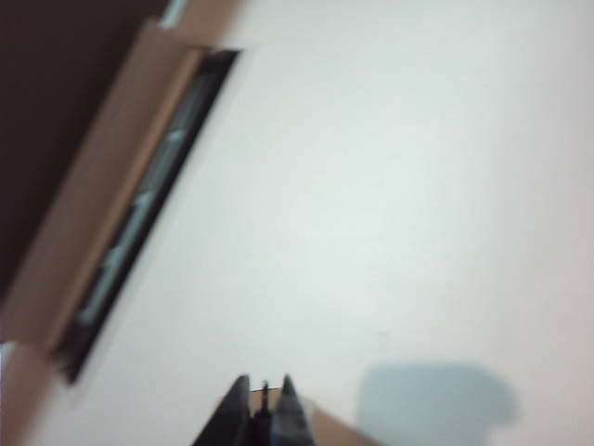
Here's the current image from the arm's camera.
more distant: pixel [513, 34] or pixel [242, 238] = pixel [242, 238]
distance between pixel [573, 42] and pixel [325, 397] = 10.9 inches
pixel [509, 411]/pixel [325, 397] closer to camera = pixel [509, 411]
